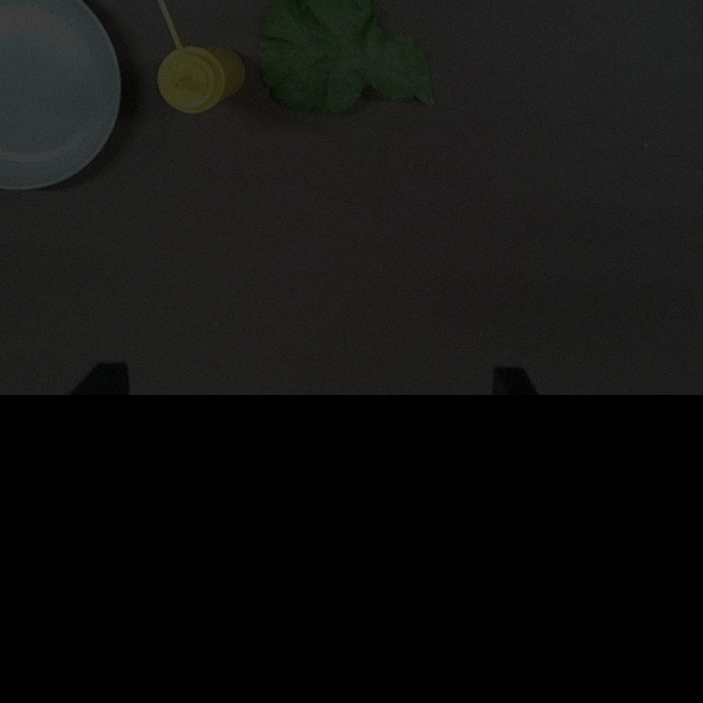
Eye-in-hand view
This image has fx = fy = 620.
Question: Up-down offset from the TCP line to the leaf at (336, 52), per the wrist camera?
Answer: Up by 106 millimetres

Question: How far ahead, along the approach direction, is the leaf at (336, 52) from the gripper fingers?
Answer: 420 millimetres

